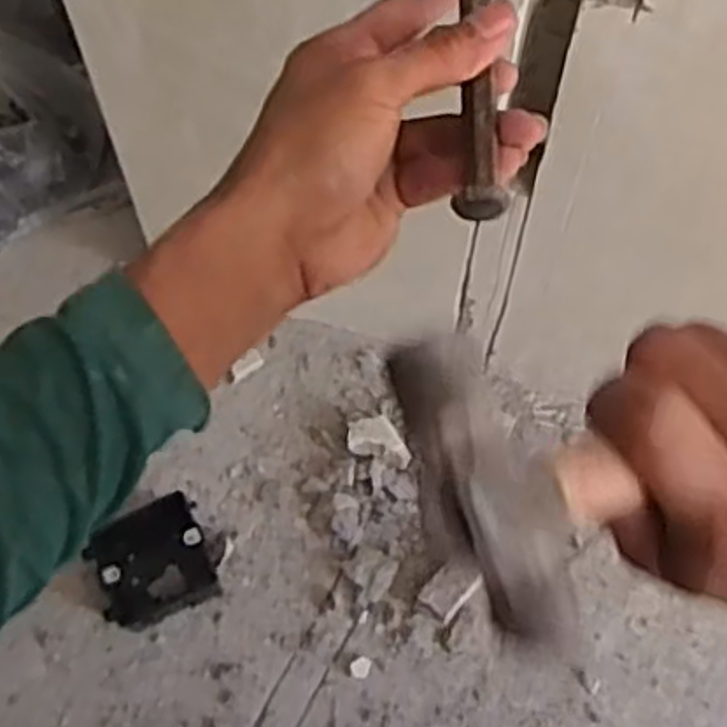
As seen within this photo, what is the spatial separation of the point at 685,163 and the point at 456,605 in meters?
0.36

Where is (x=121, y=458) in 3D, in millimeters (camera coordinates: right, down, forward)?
(-91, 36, 372)

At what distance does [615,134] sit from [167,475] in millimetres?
438

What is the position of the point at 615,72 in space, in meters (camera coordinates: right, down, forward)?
(0.124, -0.144, 0.502)

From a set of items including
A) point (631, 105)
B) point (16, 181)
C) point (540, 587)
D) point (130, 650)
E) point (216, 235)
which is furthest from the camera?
point (16, 181)

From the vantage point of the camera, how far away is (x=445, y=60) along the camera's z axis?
375 mm

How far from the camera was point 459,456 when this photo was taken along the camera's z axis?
0.26 m

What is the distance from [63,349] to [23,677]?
18.01 inches

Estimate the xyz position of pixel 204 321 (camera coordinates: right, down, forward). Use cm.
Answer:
(-5.9, -1.5, 36.7)

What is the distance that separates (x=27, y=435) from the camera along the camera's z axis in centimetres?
35.5

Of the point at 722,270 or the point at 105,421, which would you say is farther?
the point at 722,270

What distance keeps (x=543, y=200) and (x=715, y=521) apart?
0.34 m

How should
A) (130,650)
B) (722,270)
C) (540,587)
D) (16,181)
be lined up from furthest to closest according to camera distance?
(16,181) > (130,650) > (722,270) > (540,587)

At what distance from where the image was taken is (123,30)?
0.59m

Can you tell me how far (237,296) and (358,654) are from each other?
426mm

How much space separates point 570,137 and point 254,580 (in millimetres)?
402

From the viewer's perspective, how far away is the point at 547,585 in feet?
0.84

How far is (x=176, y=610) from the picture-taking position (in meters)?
0.74

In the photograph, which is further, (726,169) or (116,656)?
(116,656)

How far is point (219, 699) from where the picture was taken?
0.71m

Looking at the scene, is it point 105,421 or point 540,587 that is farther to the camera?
point 105,421

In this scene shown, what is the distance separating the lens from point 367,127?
0.36 m

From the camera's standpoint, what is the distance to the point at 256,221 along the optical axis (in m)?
0.36
